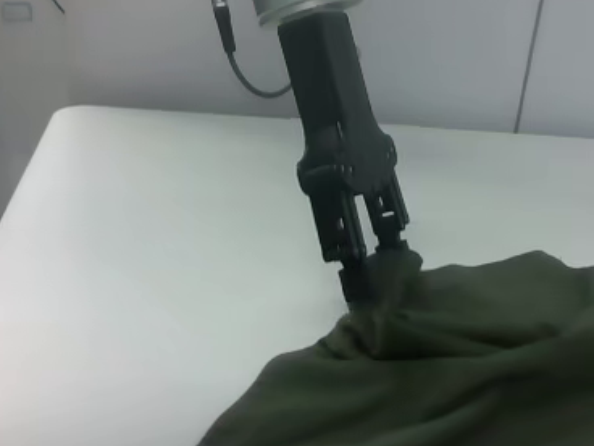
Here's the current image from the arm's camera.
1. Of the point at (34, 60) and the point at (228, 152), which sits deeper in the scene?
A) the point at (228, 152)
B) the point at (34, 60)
B) the point at (34, 60)
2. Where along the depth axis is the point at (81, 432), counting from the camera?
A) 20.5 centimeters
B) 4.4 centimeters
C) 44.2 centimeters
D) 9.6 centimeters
C) 44.2 centimeters
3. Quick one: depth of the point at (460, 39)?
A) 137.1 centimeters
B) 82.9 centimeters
B) 82.9 centimeters
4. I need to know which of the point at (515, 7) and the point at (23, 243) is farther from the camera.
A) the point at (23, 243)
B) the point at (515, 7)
B) the point at (515, 7)
